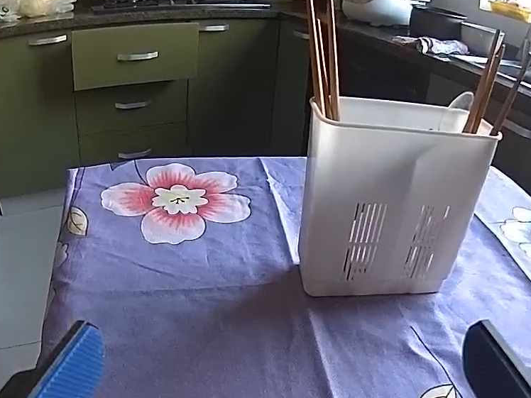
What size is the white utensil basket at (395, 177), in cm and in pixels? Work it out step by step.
Real size ≈ 16.5 cm
Edges: (390, 293), (407, 102)
Size in the image = √((407 − 390)² + (293 − 102)²) = 192 px
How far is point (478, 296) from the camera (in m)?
0.382
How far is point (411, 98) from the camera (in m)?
1.186
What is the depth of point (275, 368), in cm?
30.0
